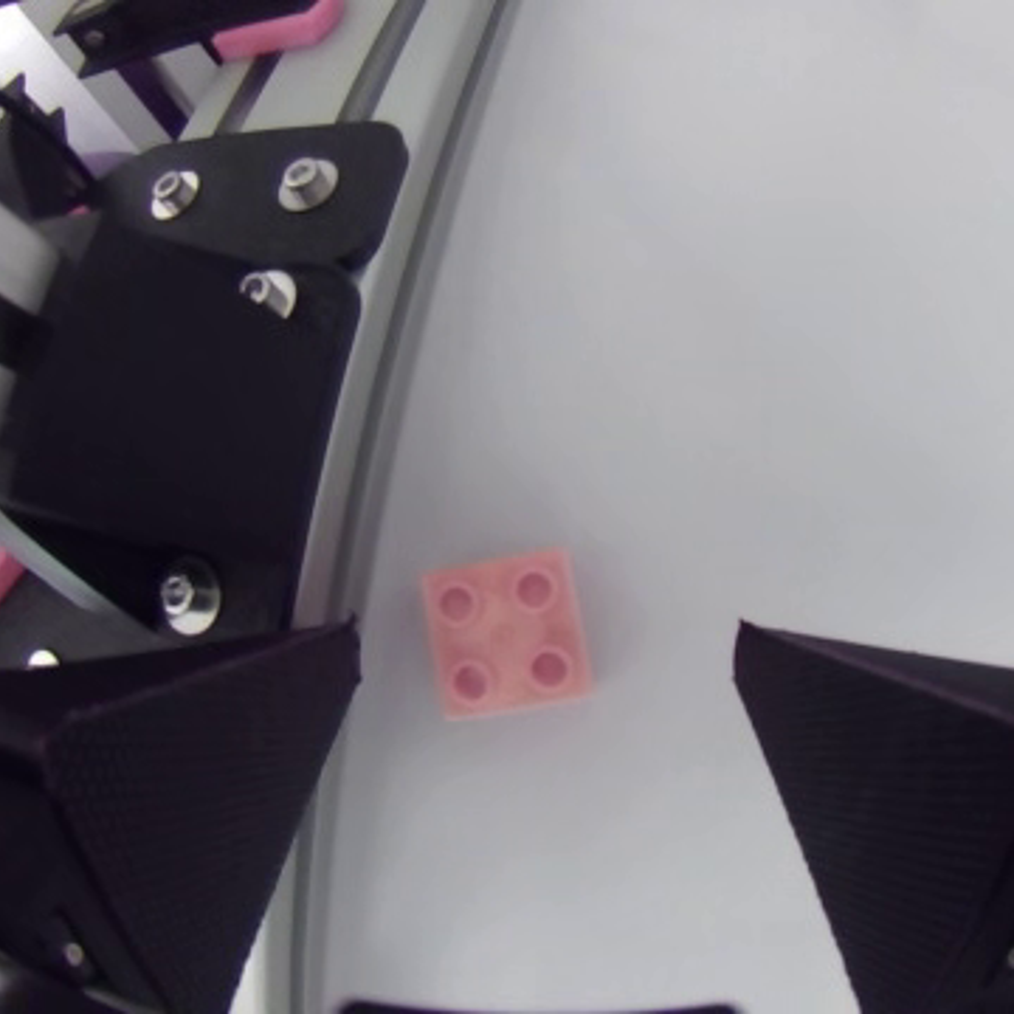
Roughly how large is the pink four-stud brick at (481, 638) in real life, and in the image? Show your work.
True span ≈ 3.1 cm
Opposite edges: (430, 648), (577, 620)
Span in pixels = √((577 − 430)² + (648 − 620)²) = 150 px
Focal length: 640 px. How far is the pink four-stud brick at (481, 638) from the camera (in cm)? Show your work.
Depth = focal length × true span ÷ span in pixels = 640 × 3.1 ÷ 150 = 13.2 cm
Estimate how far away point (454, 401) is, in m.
0.16
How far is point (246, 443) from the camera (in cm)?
9.9
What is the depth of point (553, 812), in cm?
13.6
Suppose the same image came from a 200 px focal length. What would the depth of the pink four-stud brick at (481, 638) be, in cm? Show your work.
Depth = focal length × true span ÷ span in pixels = 200 × 3.1 ÷ 150 = 4.1 cm
